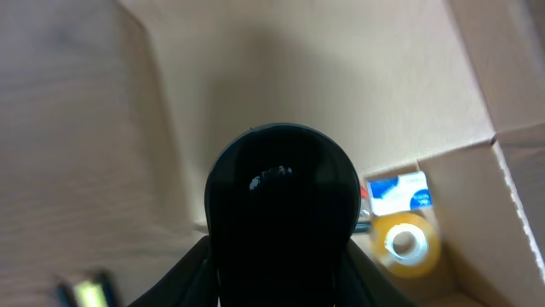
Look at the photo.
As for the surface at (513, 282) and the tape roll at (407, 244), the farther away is the tape roll at (407, 244).
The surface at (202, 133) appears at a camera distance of 273 millimeters.
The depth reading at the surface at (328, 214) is 84 millimeters.
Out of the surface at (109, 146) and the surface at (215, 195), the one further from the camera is the surface at (109, 146).
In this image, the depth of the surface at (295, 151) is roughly 84 millimeters.
